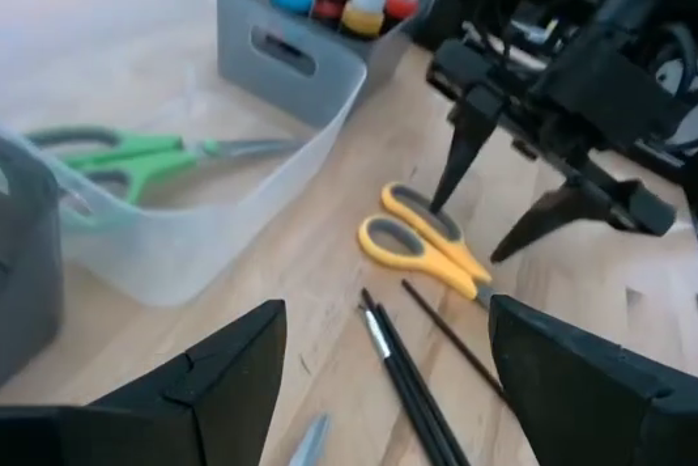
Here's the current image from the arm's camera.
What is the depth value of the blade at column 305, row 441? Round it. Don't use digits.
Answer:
twenty centimetres
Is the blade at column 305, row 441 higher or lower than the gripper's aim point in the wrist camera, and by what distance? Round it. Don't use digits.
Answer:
down: ten centimetres
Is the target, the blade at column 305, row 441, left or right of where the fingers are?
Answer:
left
